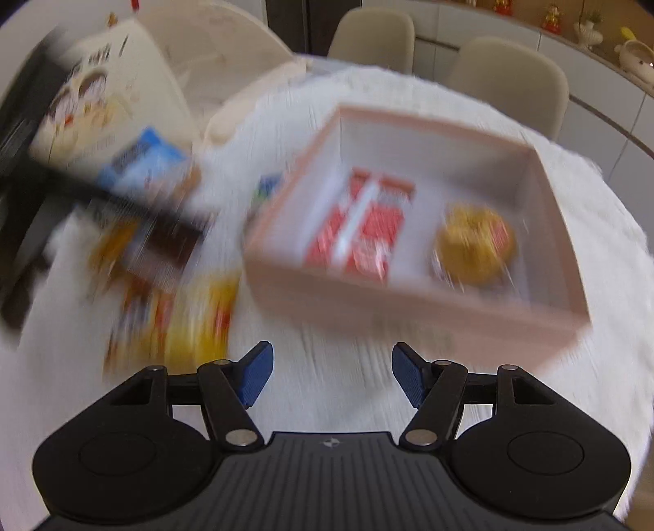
What is the depth value of point (80, 333)? Report lengths in mm. Number only.

199

Checking: how far is the table seen at (327, 388) from my camera right now? Report lengths in mm. Number only.

176

What depth would a depth sensor at the camera report for point (157, 381)? Report lengths in mm. Number only.

74

Okay, point (171, 110) versus point (190, 312): which one's closer to the camera?

point (190, 312)

What's the distance from my viewpoint to point (540, 118)? Report lengths in mm. Number only.

601

Please tell me the depth of point (422, 58) as seen from the camera. Report lengths in mm. Number only.

983

